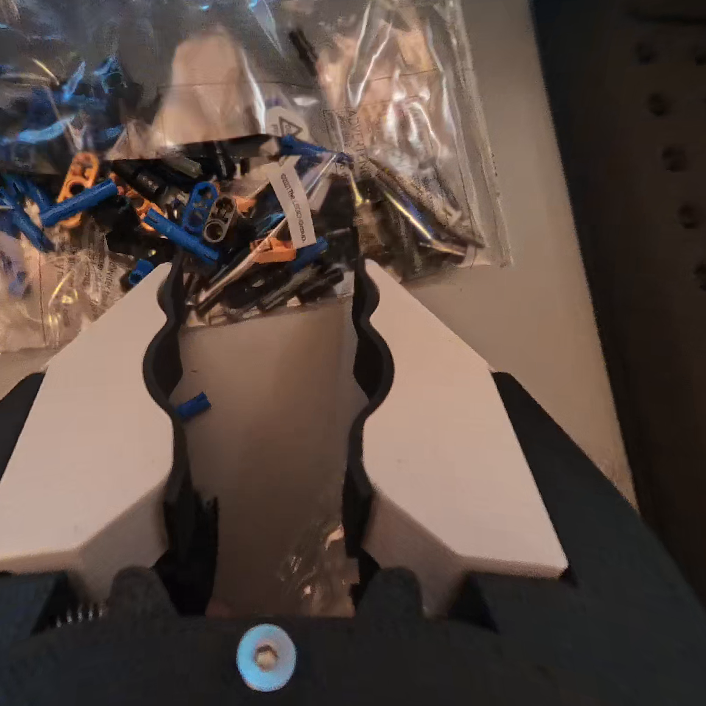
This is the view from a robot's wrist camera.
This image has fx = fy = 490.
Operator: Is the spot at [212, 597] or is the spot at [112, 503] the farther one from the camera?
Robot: The spot at [212, 597]
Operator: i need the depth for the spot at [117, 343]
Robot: 93 millimetres
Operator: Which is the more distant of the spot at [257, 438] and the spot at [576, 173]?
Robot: The spot at [576, 173]
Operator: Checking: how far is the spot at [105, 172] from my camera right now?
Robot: 136 millimetres
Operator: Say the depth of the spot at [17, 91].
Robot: 133 millimetres
